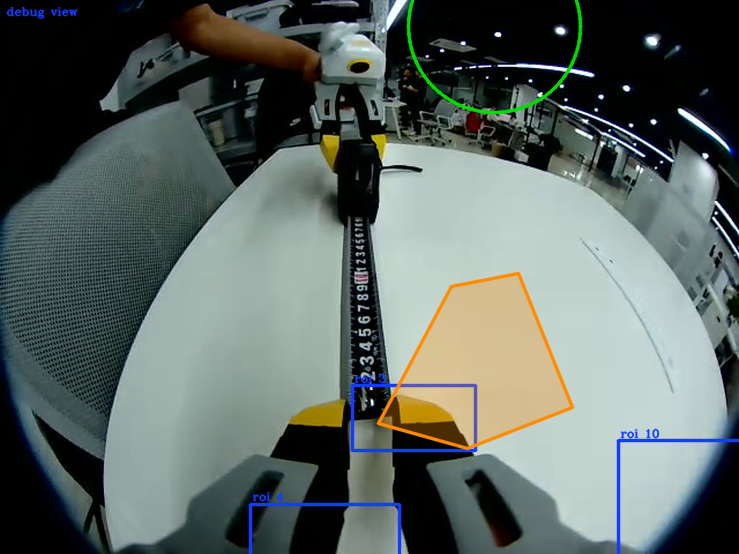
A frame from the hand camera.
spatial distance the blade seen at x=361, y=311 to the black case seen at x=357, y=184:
5.4 inches
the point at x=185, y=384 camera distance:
4.9 inches
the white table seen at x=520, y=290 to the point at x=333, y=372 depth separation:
2.4 inches
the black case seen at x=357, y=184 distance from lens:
9.2 inches
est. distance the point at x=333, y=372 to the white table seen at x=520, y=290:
7.3 inches
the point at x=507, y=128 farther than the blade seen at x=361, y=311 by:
132.8 inches
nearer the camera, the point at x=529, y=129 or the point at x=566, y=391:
the point at x=566, y=391
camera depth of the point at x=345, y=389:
5.0 inches
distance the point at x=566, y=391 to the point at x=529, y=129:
212.0 inches
